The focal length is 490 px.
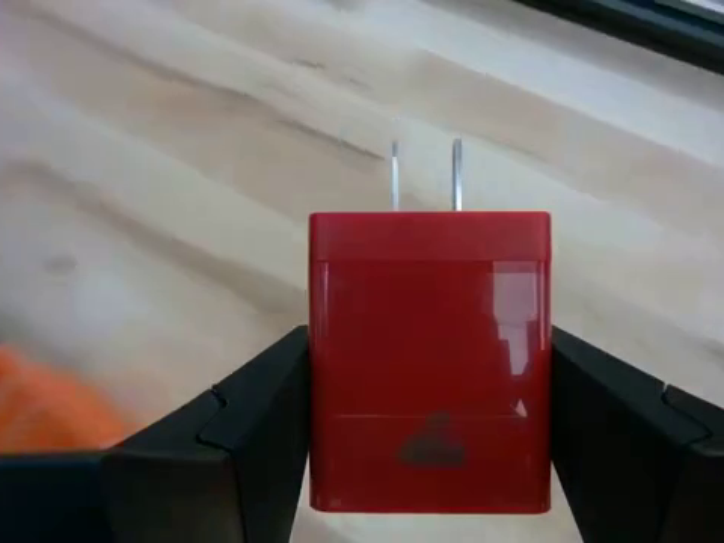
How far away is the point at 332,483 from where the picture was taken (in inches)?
3.58

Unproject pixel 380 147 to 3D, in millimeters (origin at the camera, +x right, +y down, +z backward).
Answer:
(12, -75, -299)

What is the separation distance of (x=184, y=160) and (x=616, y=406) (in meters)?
0.306

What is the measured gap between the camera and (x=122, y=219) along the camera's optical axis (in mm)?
319

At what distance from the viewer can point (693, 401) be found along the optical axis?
0.067m

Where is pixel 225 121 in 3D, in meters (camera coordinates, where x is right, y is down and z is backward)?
(-0.088, -0.097, -0.322)

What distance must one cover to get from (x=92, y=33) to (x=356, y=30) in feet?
0.635

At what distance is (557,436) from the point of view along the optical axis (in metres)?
0.089

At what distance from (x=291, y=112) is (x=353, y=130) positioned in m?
0.043

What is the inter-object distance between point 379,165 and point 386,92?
0.049 metres

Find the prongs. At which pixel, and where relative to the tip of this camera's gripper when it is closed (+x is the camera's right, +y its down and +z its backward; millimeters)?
(457, 178), offset (39, -72, -173)

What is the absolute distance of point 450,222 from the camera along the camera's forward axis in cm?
9.1

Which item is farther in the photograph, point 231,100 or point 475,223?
point 231,100

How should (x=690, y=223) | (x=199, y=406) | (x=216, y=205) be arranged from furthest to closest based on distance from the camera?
1. (x=216, y=205)
2. (x=690, y=223)
3. (x=199, y=406)

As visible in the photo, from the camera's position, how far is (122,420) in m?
0.288

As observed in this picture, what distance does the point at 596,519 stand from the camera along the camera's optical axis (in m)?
0.077

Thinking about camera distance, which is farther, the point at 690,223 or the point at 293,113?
the point at 293,113

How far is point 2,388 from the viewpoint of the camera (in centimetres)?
25.0
